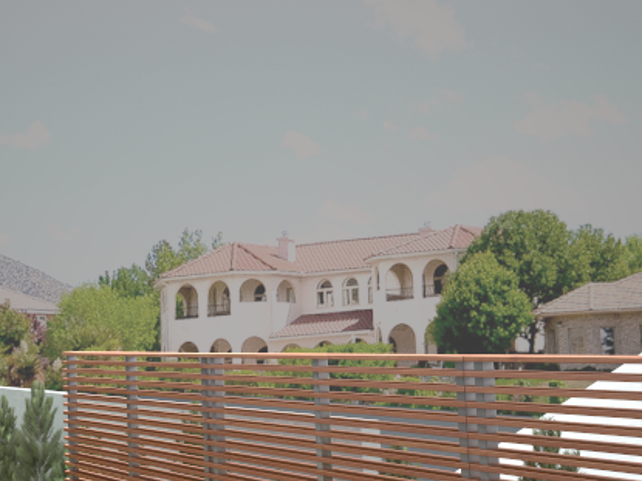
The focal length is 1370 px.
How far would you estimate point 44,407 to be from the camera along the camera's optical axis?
764 inches

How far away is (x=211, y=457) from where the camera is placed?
11019 millimetres

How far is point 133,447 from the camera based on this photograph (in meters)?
12.5

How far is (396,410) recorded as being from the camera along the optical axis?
8.53 meters

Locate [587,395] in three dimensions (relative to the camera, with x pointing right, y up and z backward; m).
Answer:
(1.31, -0.76, -6.84)

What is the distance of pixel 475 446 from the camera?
7.85m

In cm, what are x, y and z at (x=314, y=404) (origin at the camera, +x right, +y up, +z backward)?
(-5, -111, -941)

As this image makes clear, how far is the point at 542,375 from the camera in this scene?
7.15 m

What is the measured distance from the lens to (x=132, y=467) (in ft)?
40.8

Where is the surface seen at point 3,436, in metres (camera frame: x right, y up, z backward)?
(-4.49, -2.77, -19.39)

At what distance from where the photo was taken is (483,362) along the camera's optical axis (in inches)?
303

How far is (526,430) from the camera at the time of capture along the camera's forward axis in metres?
17.1
